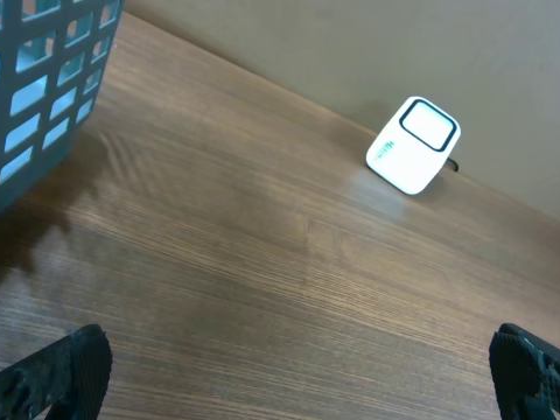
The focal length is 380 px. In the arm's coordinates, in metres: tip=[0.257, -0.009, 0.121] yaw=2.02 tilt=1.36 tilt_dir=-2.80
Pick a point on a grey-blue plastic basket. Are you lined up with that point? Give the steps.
Grey-blue plastic basket: pixel (19, 50)
Spot straight below the gripper: below the picture
Error right in the picture ≈ -0.121 m
Error up in the picture ≈ 0.106 m
Picture right, in the arm's axes = (cos(yaw), sin(yaw)) = (cos(2.02), sin(2.02)) = (-0.434, 0.901)
Picture up, in the arm's axes = (-sin(yaw), cos(yaw)) = (-0.901, -0.434)
Move = error right × picture right + error up × picture up = -0.121 × (-0.434, 0.901) + 0.106 × (-0.901, -0.434) = (-0.043, -0.155) m
New position = tip + move = (0.257, -0.009) + (-0.043, -0.155) = (0.214, -0.164) m
Length of the move = √((-0.043)² + (-0.155)²) = 0.161 m
Lined up (within 0.02 m)? 0.161 ≥ 0.02, so no
